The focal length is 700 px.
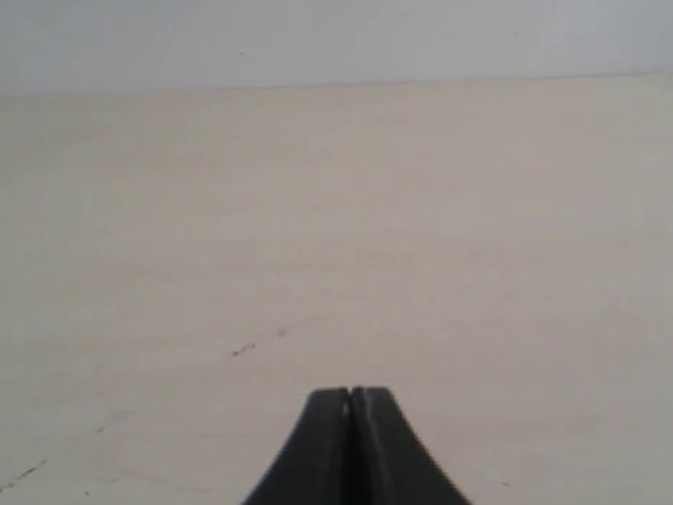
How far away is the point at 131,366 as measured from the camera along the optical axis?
36.8cm

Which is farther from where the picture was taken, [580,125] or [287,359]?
[580,125]

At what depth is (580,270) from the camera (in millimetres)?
432

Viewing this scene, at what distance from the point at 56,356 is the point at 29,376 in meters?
0.017

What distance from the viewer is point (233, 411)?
343mm

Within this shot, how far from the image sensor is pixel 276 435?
13.01 inches

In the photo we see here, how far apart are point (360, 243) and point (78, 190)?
0.214 meters

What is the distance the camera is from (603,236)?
46.2cm

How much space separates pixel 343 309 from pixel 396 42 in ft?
1.112

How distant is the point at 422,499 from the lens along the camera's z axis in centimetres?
8.1

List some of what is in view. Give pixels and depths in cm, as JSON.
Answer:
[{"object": "bare pale wooden counter", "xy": [488, 227], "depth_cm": 47.2}]

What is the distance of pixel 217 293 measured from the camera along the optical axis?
16.39 inches

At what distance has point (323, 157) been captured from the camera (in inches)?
21.81

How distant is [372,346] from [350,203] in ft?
0.485

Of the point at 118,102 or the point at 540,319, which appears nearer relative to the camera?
the point at 540,319

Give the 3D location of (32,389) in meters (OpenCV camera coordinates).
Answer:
(-0.152, 0.068, 0.356)

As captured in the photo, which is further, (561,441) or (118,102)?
(118,102)

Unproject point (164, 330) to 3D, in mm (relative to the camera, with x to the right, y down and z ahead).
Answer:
(-95, 43, 390)
